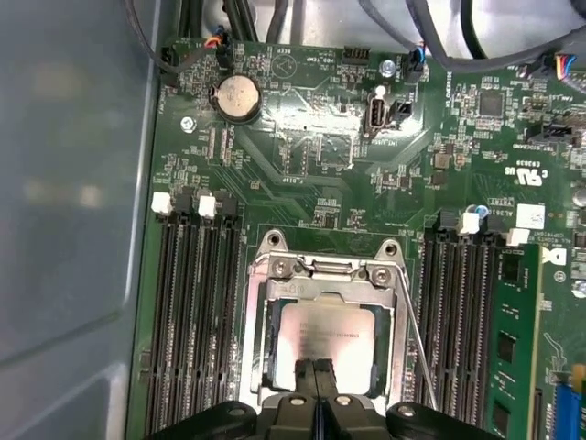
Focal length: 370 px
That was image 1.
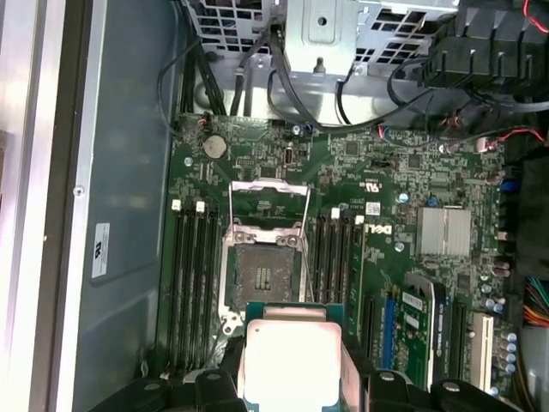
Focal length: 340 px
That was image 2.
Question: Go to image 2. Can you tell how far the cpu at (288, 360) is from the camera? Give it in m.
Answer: Approx. 0.149 m.

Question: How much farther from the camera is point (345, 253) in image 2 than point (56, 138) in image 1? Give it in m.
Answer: 0.188 m.

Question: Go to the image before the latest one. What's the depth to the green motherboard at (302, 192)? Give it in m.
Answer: Approx. 0.175 m.

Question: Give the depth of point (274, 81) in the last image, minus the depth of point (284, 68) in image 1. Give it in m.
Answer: 0.145 m.

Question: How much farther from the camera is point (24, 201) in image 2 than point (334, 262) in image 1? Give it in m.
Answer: 0.153 m.

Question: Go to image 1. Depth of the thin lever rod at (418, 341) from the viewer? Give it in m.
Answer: Approx. 0.169 m.

